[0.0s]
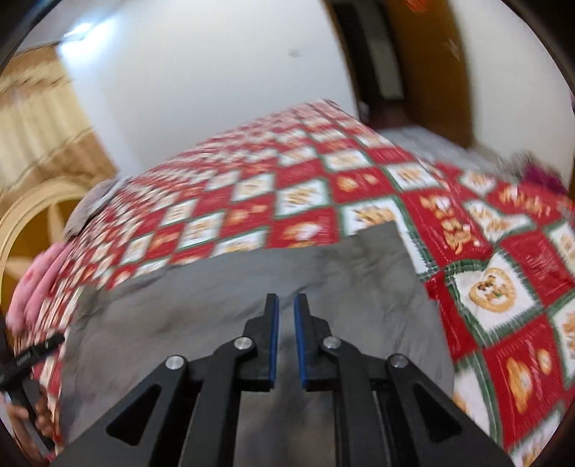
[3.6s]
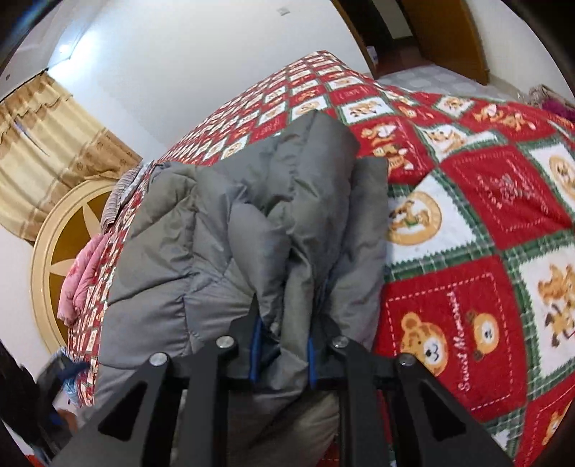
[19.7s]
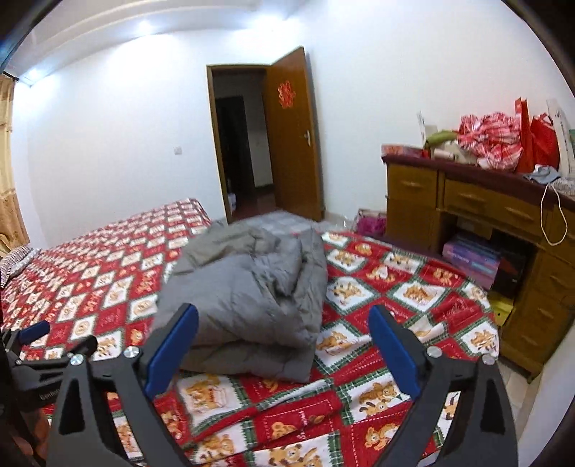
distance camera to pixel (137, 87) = 147.0 cm
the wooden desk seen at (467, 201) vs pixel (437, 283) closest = pixel (437, 283)
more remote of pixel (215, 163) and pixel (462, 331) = pixel (215, 163)
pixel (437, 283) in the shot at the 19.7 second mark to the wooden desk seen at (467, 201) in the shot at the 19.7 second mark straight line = 61.0 cm
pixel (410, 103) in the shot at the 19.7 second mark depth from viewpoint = 101.9 cm
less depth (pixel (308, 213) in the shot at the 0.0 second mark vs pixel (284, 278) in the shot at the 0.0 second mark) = pixel (284, 278) in the shot at the 0.0 second mark
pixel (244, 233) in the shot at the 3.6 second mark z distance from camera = 11.1 cm
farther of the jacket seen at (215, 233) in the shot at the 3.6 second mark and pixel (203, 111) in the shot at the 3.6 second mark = pixel (203, 111) in the shot at the 3.6 second mark
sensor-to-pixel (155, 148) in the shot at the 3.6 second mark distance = 201.2 cm
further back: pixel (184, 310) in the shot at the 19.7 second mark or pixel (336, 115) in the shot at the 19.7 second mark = pixel (336, 115) in the shot at the 19.7 second mark
